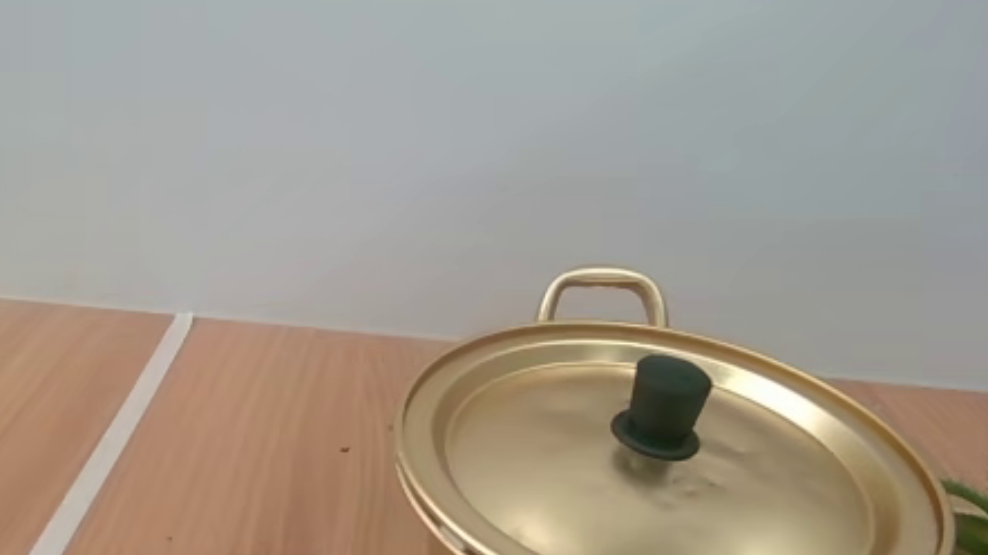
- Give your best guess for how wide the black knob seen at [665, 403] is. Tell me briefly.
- It measures about 2.2 centimeters.
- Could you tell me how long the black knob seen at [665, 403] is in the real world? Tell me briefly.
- It's about 3.2 centimeters long.
